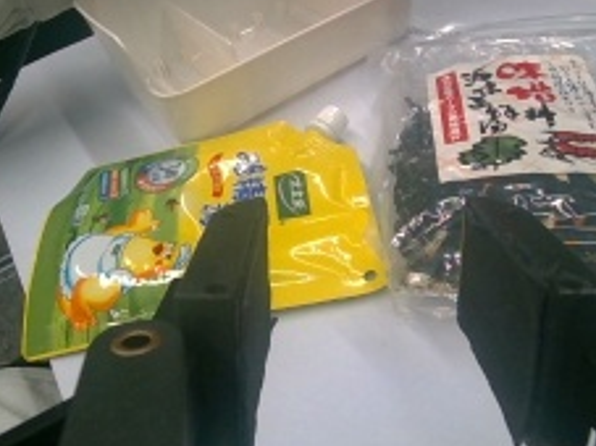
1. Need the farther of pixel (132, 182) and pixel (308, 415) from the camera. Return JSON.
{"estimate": "pixel (132, 182)"}
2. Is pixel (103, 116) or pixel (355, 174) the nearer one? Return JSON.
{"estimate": "pixel (355, 174)"}
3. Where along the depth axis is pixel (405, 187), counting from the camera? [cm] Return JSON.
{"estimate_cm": 31}
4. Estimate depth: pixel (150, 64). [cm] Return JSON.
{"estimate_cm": 48}
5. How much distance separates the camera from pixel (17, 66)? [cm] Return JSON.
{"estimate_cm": 48}
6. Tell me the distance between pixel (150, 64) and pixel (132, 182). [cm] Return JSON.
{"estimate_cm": 16}
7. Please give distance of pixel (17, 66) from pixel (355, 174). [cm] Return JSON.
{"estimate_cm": 32}
